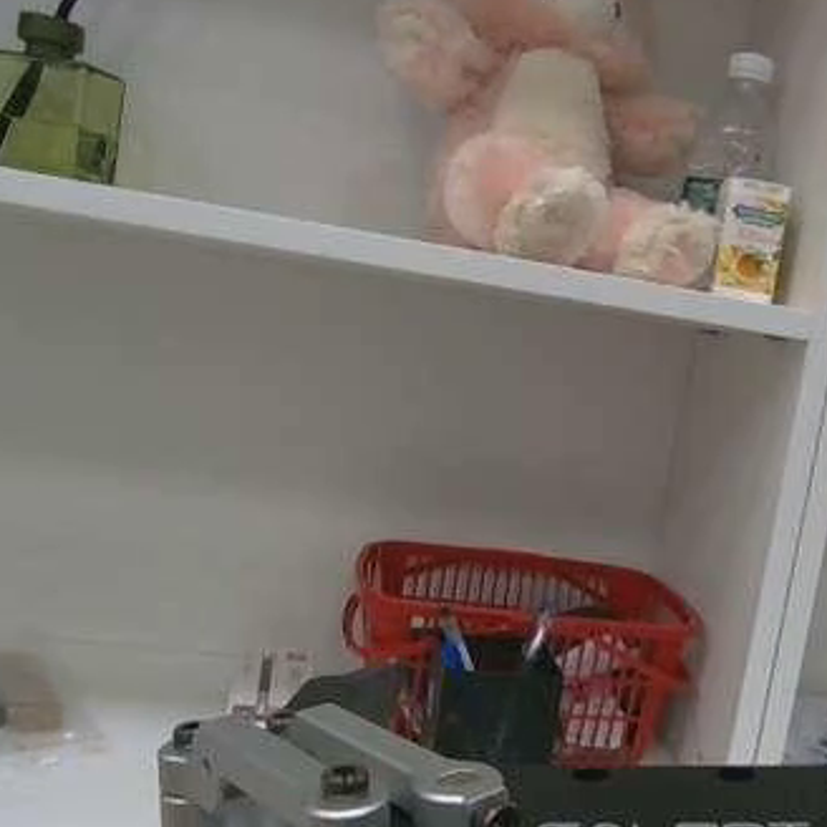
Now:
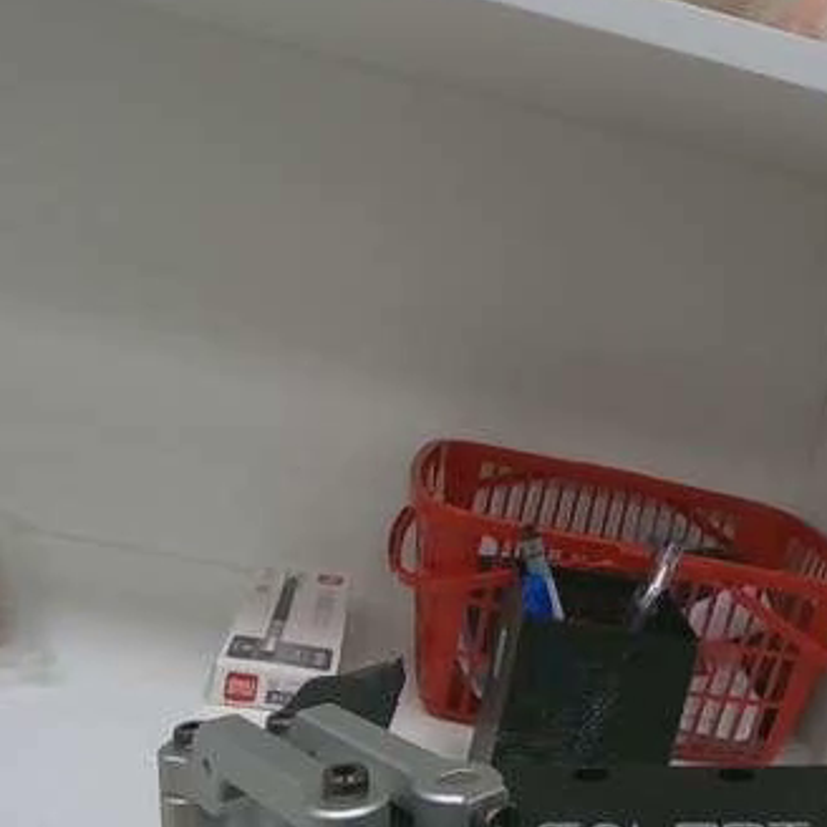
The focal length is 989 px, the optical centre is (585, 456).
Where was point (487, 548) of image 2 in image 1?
[417, 622]
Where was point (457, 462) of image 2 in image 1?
[389, 558]
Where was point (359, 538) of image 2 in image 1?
[317, 621]
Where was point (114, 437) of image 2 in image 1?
[116, 561]
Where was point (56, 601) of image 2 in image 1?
[89, 693]
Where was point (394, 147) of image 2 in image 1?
[323, 324]
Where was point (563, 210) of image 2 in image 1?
[456, 360]
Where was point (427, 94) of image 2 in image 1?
[346, 283]
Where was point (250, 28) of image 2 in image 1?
[210, 249]
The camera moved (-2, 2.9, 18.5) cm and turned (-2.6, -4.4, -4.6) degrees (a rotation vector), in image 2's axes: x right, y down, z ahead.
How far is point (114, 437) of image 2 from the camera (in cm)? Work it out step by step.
In image 1: (116, 561)
Lens distortion: small
Without the rotation = (116, 561) rotated by (2.6, 4.4, 4.6) degrees = (202, 480)
Shift in x = 202 - 114 = 88 px
Pixels from centre = 202 - 585 = -383 px
Depth = (focal length * move right - pixels from centre * move ahead) / shift = (989 * (-2) - (-383) * 18.5) / 88 = (-1978 - (-7085.5)) / 88 = 5107.5 / 88 = 58.0 cm
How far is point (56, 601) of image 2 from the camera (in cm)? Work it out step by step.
In image 1: (89, 693)
Lens distortion: small
Without the rotation = (89, 693) rotated by (2.6, 4.4, 4.6) degrees = (170, 603)
Shift in x = 170 - 56 = 114 px
Pixels from centre = 170 - 585 = -415 px
Depth = (focal length * move right - pixels from centre * move ahead) / shift = (989 * (-2) - (-415) * 18.5) / 114 = (-1978 - (-7677.5)) / 114 = 5699.5 / 114 = 50.0 cm
